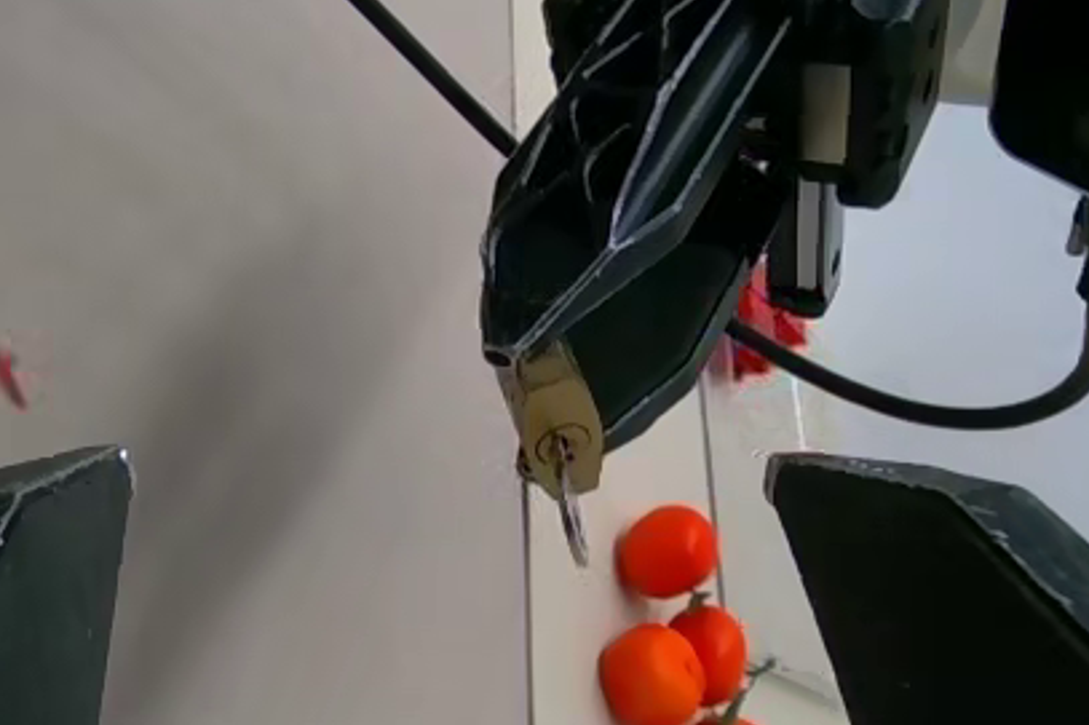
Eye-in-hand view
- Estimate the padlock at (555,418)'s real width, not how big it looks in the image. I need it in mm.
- 10 millimetres.
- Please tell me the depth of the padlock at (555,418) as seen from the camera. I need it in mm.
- 131 millimetres.
